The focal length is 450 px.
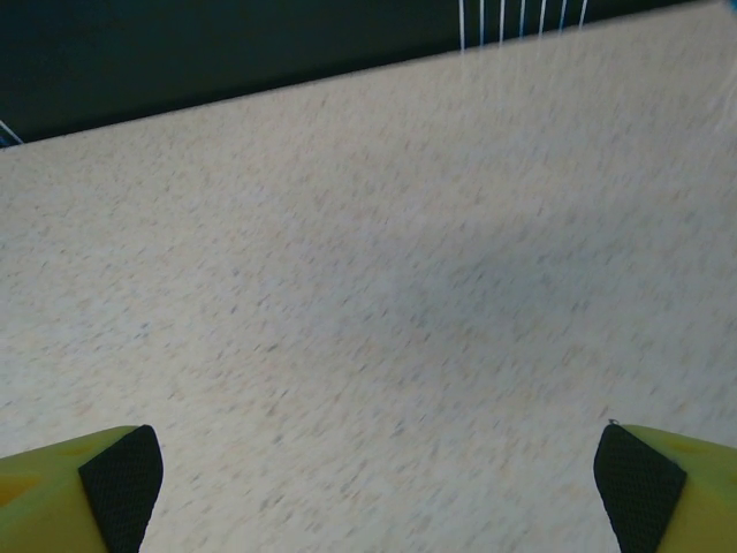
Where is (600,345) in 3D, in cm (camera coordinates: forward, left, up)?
(26.2, -13.5, -3.7)

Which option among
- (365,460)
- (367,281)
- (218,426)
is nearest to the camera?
(365,460)

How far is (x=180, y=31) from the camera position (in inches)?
16.55

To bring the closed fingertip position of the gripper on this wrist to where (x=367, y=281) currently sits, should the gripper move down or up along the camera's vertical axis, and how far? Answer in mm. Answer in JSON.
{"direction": "up", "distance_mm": 34}

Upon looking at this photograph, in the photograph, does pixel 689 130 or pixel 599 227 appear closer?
pixel 599 227

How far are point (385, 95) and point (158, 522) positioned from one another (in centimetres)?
37.8

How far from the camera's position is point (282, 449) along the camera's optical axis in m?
0.27

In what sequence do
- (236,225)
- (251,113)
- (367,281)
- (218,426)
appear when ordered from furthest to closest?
(251,113) → (236,225) → (367,281) → (218,426)

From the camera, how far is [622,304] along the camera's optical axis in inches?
10.72

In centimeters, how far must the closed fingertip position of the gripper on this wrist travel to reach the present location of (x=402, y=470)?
17.2

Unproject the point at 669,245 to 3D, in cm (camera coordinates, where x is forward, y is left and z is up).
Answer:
(28.6, -19.2, 2.3)

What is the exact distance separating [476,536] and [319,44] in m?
0.43

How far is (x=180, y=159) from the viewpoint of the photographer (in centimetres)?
43.0

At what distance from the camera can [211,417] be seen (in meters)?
0.29

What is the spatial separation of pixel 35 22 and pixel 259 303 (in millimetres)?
350

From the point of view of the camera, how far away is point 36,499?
6.3 cm

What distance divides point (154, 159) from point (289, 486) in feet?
1.12

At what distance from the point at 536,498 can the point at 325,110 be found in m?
0.36

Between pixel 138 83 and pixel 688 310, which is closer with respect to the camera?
pixel 688 310

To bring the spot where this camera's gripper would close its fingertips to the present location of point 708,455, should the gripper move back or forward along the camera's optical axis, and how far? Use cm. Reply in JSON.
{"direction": "back", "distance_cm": 1.9}

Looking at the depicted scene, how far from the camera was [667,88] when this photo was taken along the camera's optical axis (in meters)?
0.35

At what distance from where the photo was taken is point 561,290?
285 mm

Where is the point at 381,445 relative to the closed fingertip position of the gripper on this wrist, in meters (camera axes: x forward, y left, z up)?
(0.165, -0.005, -0.059)

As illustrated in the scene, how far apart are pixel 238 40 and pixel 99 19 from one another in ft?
0.41

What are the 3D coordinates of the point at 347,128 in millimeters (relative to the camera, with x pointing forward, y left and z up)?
(405, 21, 137)

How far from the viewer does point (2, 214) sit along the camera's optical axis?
443 millimetres
